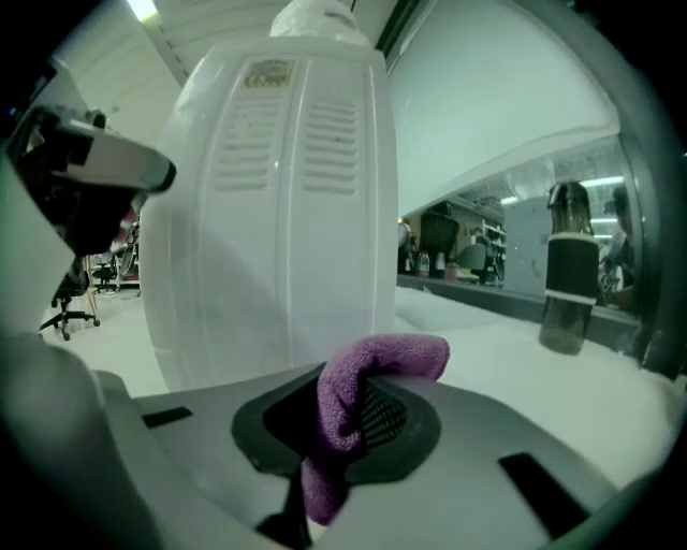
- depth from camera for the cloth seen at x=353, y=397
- 73 mm
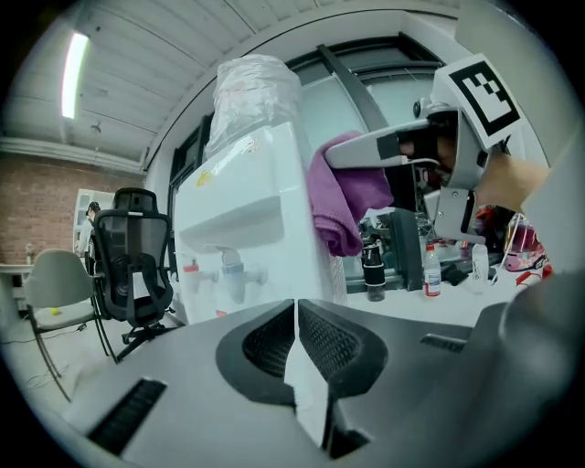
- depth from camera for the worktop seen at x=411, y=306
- 405 mm
